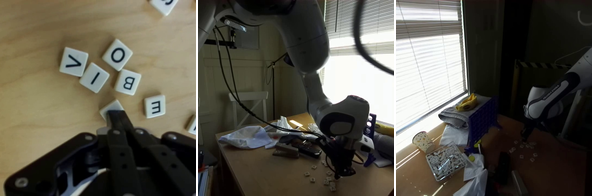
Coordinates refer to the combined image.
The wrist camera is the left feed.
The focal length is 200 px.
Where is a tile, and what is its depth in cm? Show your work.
Location: (110, 106)
Opposite edges: (101, 115), (120, 103)
Size in the image = √((120 − 101)² + (115 − 103)²) = 22 px
Physical size ≈ 1.9 cm
Distance = focal length × physical size / size in the image = 200 × 1.9 / 22 = 17.3 cm
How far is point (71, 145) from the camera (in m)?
0.113
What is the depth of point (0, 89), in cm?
15.0
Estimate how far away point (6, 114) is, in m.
0.157
